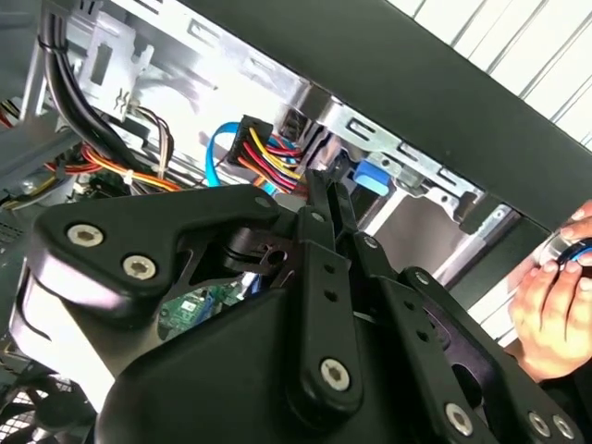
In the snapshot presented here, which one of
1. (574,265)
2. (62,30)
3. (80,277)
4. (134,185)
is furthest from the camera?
(574,265)

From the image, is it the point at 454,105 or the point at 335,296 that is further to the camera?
the point at 454,105

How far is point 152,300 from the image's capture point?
6.8 centimetres

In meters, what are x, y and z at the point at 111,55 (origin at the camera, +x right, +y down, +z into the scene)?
(-0.118, -0.106, 0.233)

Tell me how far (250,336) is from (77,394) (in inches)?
14.70

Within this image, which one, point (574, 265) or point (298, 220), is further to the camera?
point (574, 265)

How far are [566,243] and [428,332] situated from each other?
380mm

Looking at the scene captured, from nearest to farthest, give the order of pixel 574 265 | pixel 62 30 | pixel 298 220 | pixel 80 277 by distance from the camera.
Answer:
pixel 80 277 < pixel 298 220 < pixel 62 30 < pixel 574 265

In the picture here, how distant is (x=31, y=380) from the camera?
341 millimetres

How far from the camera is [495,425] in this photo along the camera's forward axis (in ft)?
0.27

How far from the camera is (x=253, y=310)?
79 mm

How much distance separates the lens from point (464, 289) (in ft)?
0.60

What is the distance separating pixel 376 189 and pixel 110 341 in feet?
0.42

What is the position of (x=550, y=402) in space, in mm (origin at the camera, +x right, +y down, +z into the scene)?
(61, 44, 86)

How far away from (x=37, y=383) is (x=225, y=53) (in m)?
0.37

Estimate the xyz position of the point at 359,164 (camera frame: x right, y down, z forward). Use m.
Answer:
(0.030, -0.026, 0.171)

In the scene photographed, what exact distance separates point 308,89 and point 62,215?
0.326 feet

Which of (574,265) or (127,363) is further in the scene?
(574,265)

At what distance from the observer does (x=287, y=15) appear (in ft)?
0.41

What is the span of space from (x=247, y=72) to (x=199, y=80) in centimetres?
18.0

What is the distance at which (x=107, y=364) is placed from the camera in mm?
63

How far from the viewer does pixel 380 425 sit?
67 millimetres

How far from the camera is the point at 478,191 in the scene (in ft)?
0.54
